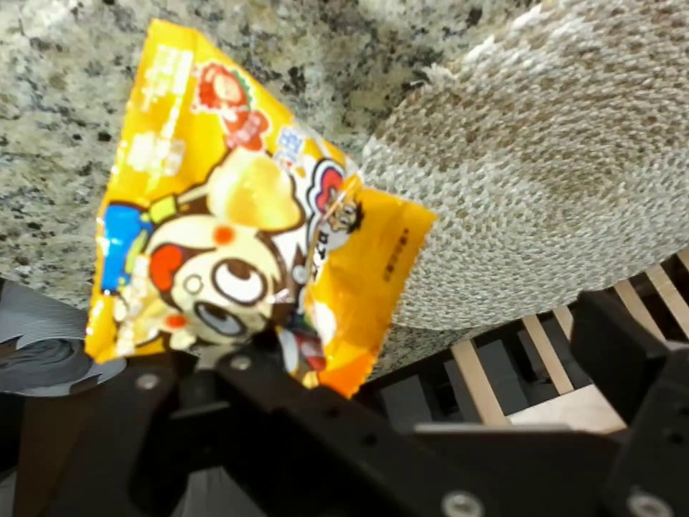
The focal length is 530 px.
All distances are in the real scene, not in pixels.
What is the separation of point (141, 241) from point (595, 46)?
0.265m

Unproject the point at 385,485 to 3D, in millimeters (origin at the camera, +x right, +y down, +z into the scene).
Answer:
(6, 31, 72)

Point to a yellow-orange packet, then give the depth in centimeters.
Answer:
(217, 237), 12.9 centimeters

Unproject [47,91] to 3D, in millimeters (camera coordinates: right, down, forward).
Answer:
(-133, -75, 233)

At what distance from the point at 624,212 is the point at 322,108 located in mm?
289

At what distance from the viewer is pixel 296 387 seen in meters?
0.104

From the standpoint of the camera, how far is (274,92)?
263 mm

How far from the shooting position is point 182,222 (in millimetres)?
128

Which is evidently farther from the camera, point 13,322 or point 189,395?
point 13,322

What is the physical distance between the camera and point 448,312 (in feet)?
1.682

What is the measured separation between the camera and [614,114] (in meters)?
0.332

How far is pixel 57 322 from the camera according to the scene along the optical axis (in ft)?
5.224

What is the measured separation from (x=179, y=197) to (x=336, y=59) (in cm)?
15.8

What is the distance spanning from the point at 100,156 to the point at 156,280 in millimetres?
172

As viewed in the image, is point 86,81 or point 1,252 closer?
point 86,81

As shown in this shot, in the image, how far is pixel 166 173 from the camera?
0.411 feet

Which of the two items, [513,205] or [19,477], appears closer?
[513,205]

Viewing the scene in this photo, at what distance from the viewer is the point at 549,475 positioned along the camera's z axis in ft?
0.280
